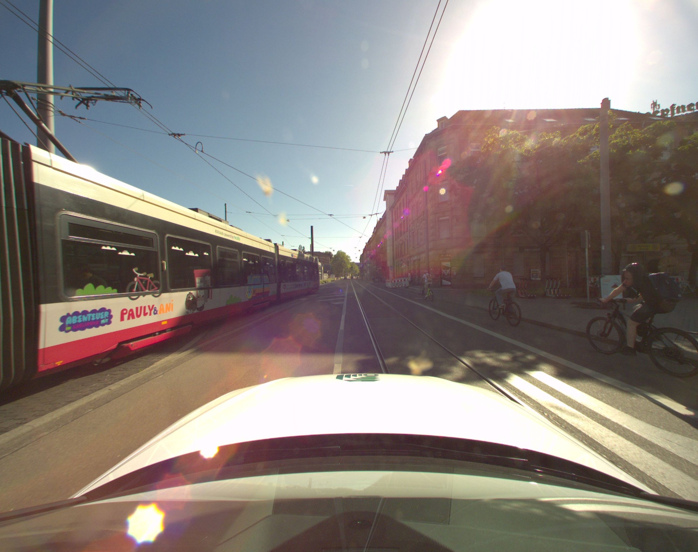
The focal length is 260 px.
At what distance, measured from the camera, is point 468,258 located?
2487 cm

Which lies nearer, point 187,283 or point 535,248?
point 187,283

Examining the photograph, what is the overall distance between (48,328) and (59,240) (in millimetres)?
1182

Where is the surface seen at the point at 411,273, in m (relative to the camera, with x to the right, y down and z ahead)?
(7.87, -0.10, 35.81)

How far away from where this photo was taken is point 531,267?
25.2 m

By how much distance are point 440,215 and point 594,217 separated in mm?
11482

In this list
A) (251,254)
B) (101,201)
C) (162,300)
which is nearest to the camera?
(101,201)

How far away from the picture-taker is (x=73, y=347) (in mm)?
3750

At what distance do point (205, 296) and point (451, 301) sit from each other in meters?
12.1

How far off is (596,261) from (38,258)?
118 ft

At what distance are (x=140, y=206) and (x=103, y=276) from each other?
1453mm

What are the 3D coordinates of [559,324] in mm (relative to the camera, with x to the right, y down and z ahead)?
(5756, 1391, 7314)

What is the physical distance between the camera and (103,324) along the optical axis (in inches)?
164

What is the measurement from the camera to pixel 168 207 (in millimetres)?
5835

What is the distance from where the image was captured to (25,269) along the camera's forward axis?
10.7 feet

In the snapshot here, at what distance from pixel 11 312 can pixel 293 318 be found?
6.79m

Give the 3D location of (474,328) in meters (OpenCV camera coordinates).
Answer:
(3.42, 1.52, 7.39)

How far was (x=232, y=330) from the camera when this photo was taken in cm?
717

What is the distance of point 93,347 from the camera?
404 cm

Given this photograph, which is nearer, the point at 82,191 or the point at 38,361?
the point at 38,361

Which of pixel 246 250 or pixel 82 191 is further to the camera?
pixel 246 250

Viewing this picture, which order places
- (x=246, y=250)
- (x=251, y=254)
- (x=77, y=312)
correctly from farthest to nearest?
(x=251, y=254) > (x=246, y=250) > (x=77, y=312)

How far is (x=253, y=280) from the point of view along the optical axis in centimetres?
1050
